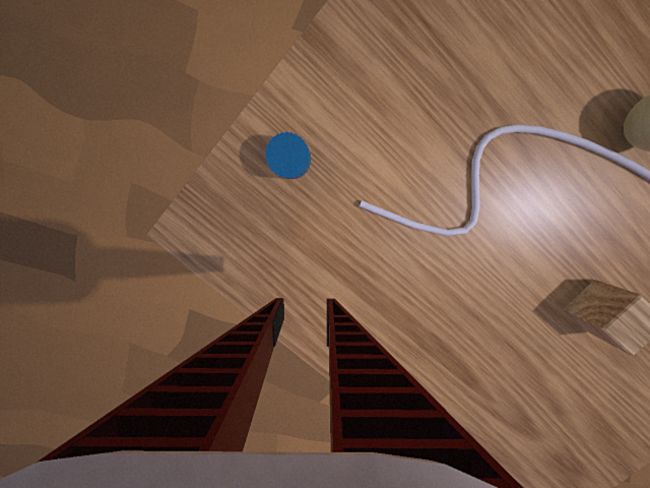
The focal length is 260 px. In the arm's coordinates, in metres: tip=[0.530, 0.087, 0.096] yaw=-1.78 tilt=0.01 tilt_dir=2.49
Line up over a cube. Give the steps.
Cube: pixel (612, 315)
Going straight down, the gripper lands at: (313, 263)
Offset right in the picture ≈ 0.218 m
Offset up in the picture ≈ -0.029 m
Picture right, in the arm's axes = (cos(yaw), sin(yaw)) = (cos(-1.78), sin(-1.78)) = (-0.208, -0.978)
Picture up, in the arm's axes = (-sin(yaw), cos(yaw)) = (0.978, -0.208)
Move = offset right × picture right + offset up × picture up = 0.218 × (-0.208, -0.978) + (-0.029) × (0.978, -0.208) = (-0.074, -0.207) m
Target = tip + move = (0.530, 0.087) + (-0.074, -0.207) = (0.456, -0.120) m
Distance to move = √((-0.074)² + (-0.207)²) = 0.220 m
Lined up to begin with (within 0.02 m)? 0.220 ≥ 0.02, so no
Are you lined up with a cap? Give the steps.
Cap: pixel (287, 156)
Going straight down, the gripper lands at: (313, 263)
Offset right in the picture ≈ -0.015 m
Offset up in the picture ≈ 0.082 m
Picture right, in the arm's axes = (cos(yaw), sin(yaw)) = (cos(-1.78), sin(-1.78)) = (-0.208, -0.978)
Picture up, in the arm's axes = (-sin(yaw), cos(yaw)) = (0.978, -0.208)
Move = offset right × picture right + offset up × picture up = -0.015 × (-0.208, -0.978) + 0.082 × (0.978, -0.208) = (0.083, -0.002) m
Target = tip + move = (0.530, 0.087) + (0.083, -0.002) = (0.613, 0.085) m
Distance to move = √(0.083² + (-0.002)²) = 0.083 m
Lined up (within 0.02 m)? 0.083 ≥ 0.02, so no
